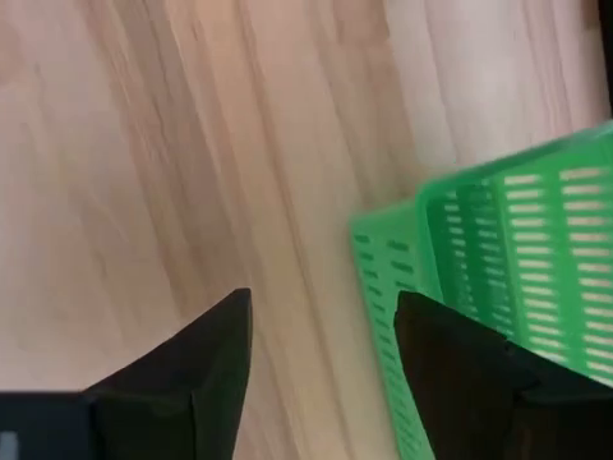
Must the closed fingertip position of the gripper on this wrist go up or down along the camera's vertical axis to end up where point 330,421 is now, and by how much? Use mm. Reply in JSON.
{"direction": "down", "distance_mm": 62}

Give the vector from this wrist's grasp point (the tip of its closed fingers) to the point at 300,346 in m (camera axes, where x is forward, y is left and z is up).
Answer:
(0.057, 0.008, -0.028)

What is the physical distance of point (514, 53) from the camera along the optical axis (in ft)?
0.720

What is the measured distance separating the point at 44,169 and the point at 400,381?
151 mm

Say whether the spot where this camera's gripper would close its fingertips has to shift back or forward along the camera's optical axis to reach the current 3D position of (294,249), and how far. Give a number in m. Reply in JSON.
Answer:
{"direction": "forward", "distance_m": 0.053}

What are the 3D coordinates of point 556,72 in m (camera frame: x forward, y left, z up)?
(0.236, -0.140, 0.088)

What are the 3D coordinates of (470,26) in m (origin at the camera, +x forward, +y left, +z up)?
(0.203, -0.080, 0.099)

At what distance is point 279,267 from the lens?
0.160 metres

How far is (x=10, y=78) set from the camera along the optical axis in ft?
0.381

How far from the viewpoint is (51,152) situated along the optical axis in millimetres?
122

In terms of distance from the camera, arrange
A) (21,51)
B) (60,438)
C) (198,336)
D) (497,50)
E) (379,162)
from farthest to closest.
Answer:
(497,50) > (379,162) > (21,51) > (198,336) > (60,438)

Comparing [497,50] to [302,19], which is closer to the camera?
[302,19]

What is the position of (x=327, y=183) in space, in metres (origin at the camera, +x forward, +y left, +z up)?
(0.169, -0.008, 0.019)

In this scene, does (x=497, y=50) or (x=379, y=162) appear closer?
(x=379, y=162)

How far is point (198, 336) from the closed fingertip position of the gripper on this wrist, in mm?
43

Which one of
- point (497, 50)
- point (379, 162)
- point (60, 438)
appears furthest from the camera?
point (497, 50)

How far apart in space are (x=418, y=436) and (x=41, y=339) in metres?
0.145

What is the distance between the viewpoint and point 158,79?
0.446 ft

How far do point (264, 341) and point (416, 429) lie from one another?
7.3 centimetres

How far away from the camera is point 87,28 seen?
125 mm

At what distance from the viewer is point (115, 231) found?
0.431ft

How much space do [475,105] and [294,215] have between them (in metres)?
0.115

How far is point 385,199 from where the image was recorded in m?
0.183

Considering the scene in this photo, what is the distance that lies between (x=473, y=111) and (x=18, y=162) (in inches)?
7.64

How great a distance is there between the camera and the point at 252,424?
0.158m

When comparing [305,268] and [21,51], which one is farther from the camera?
[305,268]

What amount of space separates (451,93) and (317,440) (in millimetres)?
169
